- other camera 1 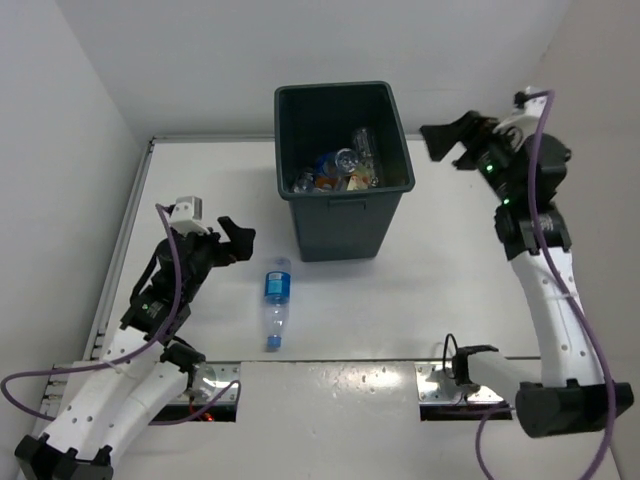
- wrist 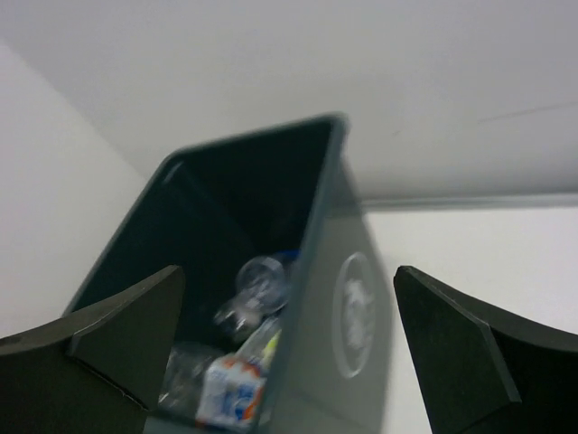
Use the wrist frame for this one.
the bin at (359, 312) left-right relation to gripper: Right.
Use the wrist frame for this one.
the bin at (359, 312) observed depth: 39.1 centimetres.
